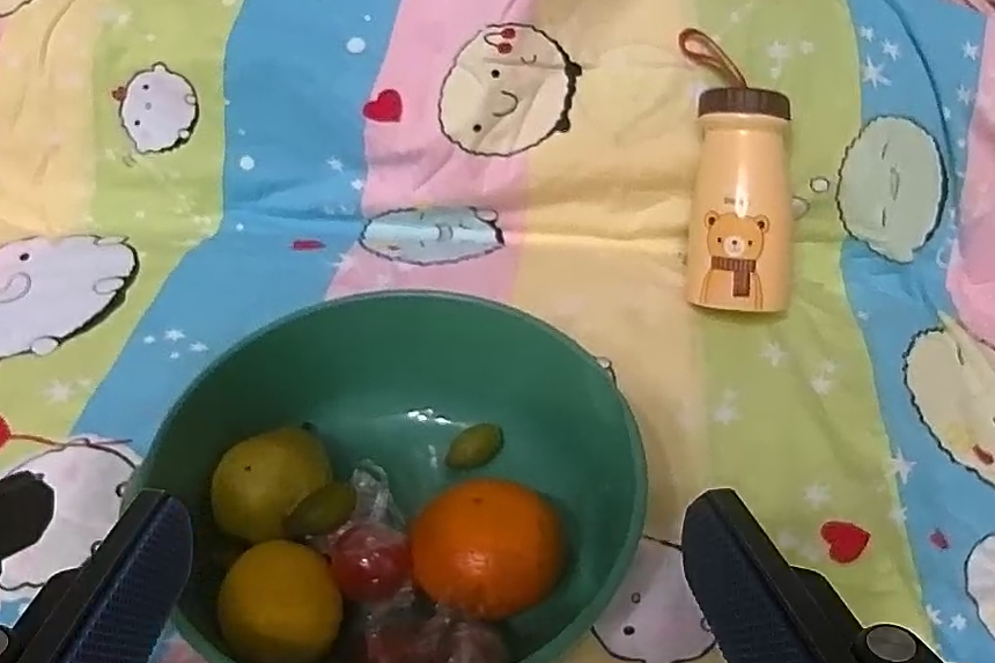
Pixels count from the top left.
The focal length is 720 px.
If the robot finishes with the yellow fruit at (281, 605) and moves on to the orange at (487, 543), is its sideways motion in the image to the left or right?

right

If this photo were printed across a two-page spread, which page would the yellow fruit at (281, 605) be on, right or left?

left

